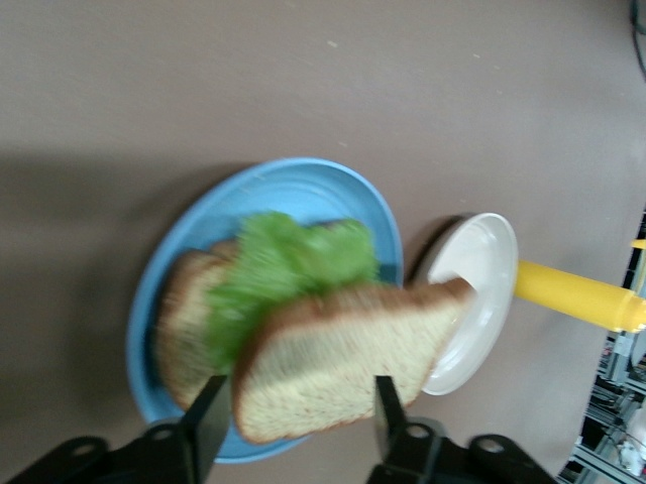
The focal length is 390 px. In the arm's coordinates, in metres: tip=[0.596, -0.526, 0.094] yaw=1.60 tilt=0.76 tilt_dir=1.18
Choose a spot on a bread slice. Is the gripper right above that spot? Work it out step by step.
Bread slice: pixel (306, 370)
Where the gripper would land: (255, 354)
Offset right in the picture ≈ 0.024 m
Offset up in the picture ≈ -0.017 m
Picture right, in the arm's axes = (cos(yaw), sin(yaw)) = (cos(1.60), sin(1.60)) = (-0.029, 1.000)
Picture up, in the arm's axes = (-sin(yaw), cos(yaw)) = (-1.000, -0.029)
Move = offset right × picture right + offset up × picture up = 0.024 × (-0.029, 1.000) + (-0.017) × (-1.000, -0.029) = (0.016, 0.024) m
Goal = tip + move = (0.596, -0.526) + (0.016, 0.024) = (0.612, -0.502) m
Length of the move = √(0.016² + 0.024²) = 0.029 m
Lined up (within 0.02 m)? 0.029 ≥ 0.02, so no
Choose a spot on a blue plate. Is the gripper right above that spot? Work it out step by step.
Blue plate: pixel (315, 191)
Where the gripper would land: (255, 354)
Offset right in the picture ≈ 0.084 m
Offset up in the picture ≈ 0.058 m
Picture right, in the arm's axes = (cos(yaw), sin(yaw)) = (cos(1.60), sin(1.60)) = (-0.029, 1.000)
Picture up, in the arm's axes = (-sin(yaw), cos(yaw)) = (-1.000, -0.029)
Move = offset right × picture right + offset up × picture up = 0.084 × (-0.029, 1.000) + 0.058 × (-1.000, -0.029) = (-0.060, 0.082) m
Goal = tip + move = (0.596, -0.526) + (-0.060, 0.082) = (0.536, -0.444) m
Length of the move = √((-0.060)² + 0.082²) = 0.102 m
Lined up (within 0.02 m)? 0.102 ≥ 0.02, so no
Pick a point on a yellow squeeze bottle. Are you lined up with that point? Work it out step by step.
Yellow squeeze bottle: pixel (604, 305)
Where the gripper would land: (255, 354)
Offset right in the picture ≈ 0.399 m
Offset up in the picture ≈ -0.106 m, after correcting for the viewing angle (in raw pixels, the point is above the landing spot)
Picture right, in the arm's axes = (cos(yaw), sin(yaw)) = (cos(1.60), sin(1.60)) = (-0.029, 1.000)
Picture up, in the arm's axes = (-sin(yaw), cos(yaw)) = (-1.000, -0.029)
Move = offset right × picture right + offset up × picture up = 0.399 × (-0.029, 1.000) + (-0.106) × (-1.000, -0.029) = (0.094, 0.402) m
Goal = tip + move = (0.596, -0.526) + (0.094, 0.402) = (0.690, -0.124) m
Length of the move = √(0.094² + 0.402²) = 0.413 m
Lined up (within 0.02 m)? 0.413 ≥ 0.02, so no
